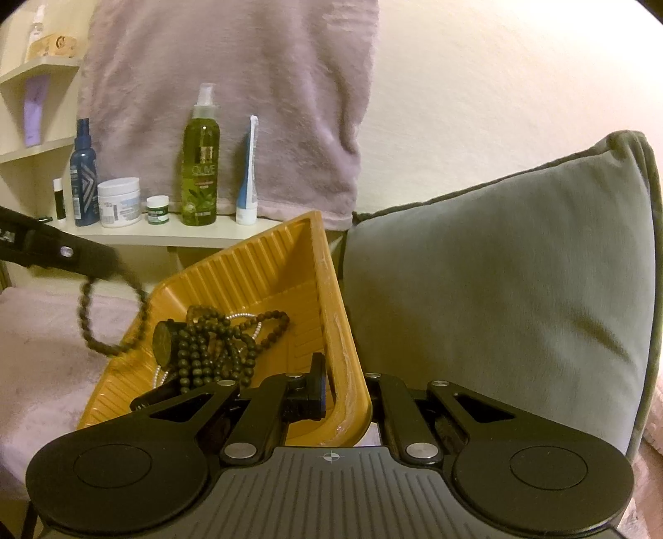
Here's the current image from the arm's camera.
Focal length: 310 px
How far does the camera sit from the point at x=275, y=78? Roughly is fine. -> about 31cm
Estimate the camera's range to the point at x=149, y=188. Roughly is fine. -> about 35cm
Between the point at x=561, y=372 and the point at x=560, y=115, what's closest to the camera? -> the point at x=561, y=372
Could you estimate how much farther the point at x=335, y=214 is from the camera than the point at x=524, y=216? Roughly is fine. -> about 23cm
